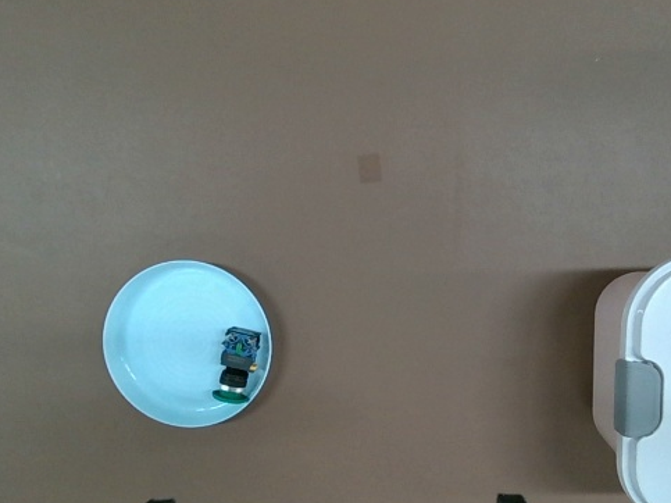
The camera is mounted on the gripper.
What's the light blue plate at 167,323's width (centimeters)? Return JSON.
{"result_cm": 18.6}
